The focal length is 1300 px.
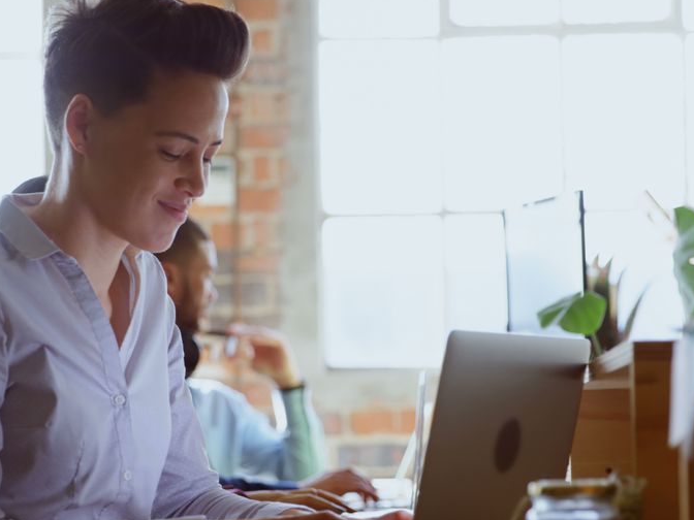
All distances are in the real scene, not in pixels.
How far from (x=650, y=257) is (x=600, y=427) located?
15.6 inches

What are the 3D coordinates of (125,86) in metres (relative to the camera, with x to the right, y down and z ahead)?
(-0.26, -0.21, 1.53)

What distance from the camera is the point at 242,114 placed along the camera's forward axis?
3880 millimetres

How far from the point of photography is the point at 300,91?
3926 millimetres

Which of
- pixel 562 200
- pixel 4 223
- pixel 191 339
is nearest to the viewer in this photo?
pixel 4 223

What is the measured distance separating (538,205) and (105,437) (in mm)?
896

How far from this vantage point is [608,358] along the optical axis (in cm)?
124

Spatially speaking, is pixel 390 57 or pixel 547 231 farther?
pixel 390 57

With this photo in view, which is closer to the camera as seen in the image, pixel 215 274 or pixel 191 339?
pixel 191 339

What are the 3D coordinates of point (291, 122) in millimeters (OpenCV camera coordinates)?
(-167, -415, 3908)

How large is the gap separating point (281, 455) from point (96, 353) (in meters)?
2.19

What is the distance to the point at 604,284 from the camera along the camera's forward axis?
1907 mm

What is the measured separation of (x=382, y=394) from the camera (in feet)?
12.8

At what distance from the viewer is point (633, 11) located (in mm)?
4010

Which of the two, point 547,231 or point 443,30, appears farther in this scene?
point 443,30

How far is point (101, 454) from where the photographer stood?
148cm

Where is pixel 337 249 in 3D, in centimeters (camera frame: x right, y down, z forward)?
(-3, -3, 395)

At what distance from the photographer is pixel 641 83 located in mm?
3996

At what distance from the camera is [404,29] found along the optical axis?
3.98 metres

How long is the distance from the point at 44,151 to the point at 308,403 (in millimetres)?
1123

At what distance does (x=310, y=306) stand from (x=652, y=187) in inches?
43.2

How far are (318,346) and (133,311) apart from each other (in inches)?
88.6

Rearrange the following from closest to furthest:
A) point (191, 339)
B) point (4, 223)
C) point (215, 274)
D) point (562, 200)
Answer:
point (4, 223) < point (562, 200) < point (191, 339) < point (215, 274)
